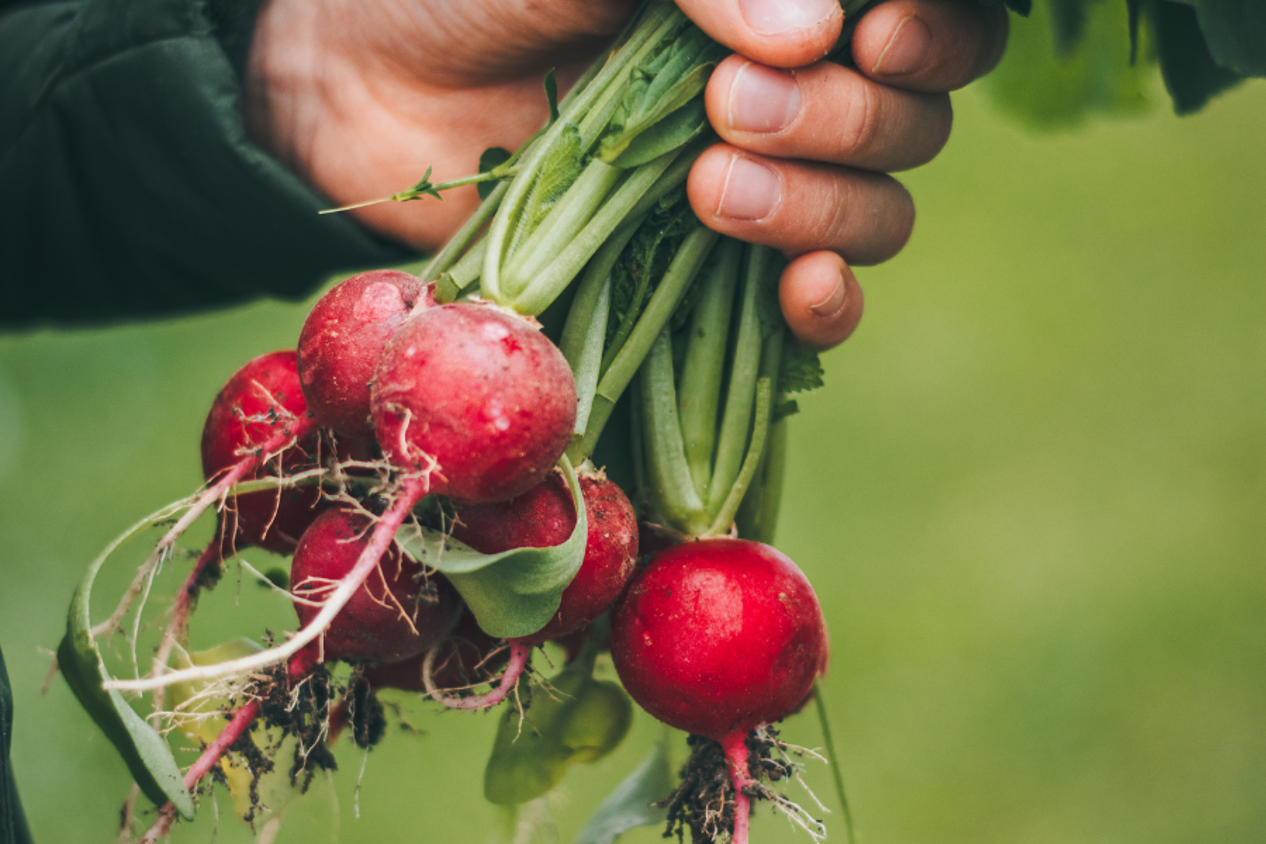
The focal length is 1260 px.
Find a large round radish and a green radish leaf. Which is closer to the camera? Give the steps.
Large round radish: pixel (718, 637), depth ≈ 23.1 cm
Green radish leaf: pixel (111, 702), depth ≈ 19.4 cm
Comparison: 19.4 < 23.1
Answer: green radish leaf
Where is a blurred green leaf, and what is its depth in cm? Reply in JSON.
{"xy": [507, 573], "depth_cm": 19.5}
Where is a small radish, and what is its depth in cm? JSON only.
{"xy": [473, 401], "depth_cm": 20.1}
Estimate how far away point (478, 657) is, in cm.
24.0
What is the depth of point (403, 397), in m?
0.203
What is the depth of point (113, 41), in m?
0.297
